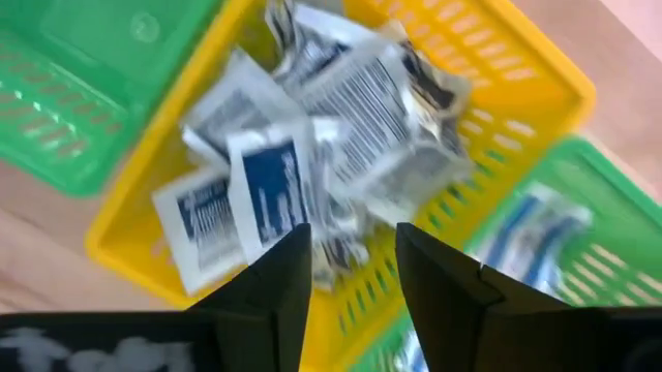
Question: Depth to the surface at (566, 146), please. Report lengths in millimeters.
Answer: 115

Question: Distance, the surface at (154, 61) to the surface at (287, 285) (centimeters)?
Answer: 13.8

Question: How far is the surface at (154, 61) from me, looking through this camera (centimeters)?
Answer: 15.5

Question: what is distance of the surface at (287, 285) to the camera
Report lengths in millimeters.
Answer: 68

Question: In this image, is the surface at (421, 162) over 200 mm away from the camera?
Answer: no

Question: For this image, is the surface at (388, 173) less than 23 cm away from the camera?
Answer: yes

